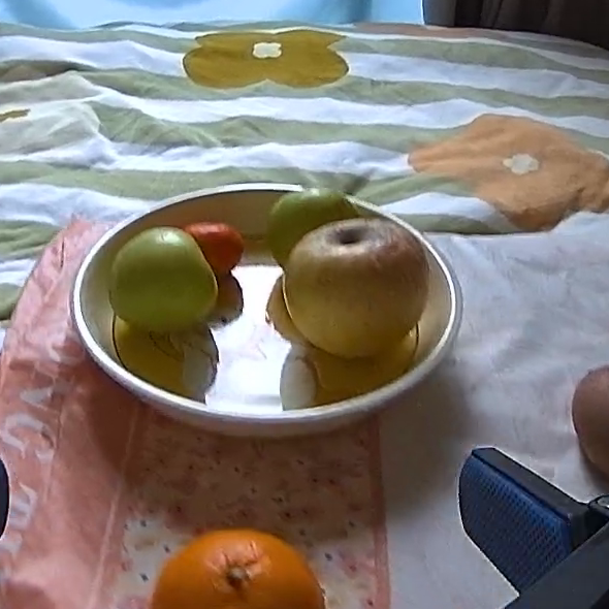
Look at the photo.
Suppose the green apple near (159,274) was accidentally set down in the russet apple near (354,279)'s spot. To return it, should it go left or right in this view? Left.
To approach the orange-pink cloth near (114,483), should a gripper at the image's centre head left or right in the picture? Left.
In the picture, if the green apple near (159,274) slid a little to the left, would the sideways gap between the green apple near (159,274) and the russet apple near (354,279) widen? Yes.
